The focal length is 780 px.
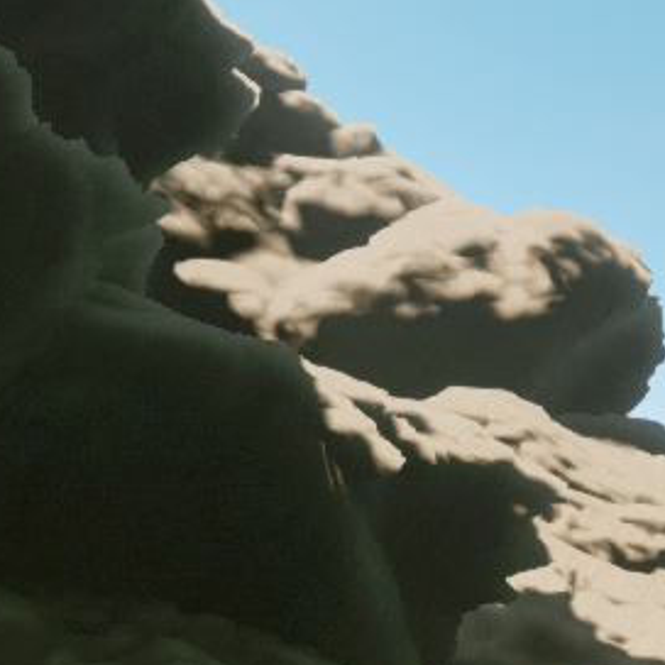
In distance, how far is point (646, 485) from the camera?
2693 inches

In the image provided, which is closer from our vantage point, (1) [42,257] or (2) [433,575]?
(1) [42,257]

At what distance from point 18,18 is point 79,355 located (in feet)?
69.7

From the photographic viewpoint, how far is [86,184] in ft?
81.9

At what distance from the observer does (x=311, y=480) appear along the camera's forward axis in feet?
90.1

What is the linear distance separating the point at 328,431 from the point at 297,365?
300 cm

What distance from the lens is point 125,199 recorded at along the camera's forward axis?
30384 mm

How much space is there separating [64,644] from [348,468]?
509 inches

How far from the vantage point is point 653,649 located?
47.5 m

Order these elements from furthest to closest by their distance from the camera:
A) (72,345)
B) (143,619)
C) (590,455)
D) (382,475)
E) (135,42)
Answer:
(590,455) → (135,42) → (382,475) → (72,345) → (143,619)

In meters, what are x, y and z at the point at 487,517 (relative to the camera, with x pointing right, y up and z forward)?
(7.16, -8.52, 36.90)

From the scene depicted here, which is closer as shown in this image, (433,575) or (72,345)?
(72,345)

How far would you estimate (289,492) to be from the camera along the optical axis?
89.9 ft

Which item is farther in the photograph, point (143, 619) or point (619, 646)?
point (619, 646)

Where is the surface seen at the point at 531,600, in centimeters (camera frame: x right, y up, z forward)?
(1278, -1717, 5140)

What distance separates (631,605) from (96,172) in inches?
1707

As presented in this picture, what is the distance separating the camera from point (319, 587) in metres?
27.5

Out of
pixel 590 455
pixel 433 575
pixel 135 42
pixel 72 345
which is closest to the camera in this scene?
pixel 72 345

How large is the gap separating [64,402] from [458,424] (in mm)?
21366

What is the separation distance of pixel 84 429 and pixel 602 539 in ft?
148

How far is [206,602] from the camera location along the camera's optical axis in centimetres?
2667

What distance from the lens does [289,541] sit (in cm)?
2805

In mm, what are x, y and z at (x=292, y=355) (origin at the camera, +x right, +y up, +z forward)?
(-1701, -883, 31956)
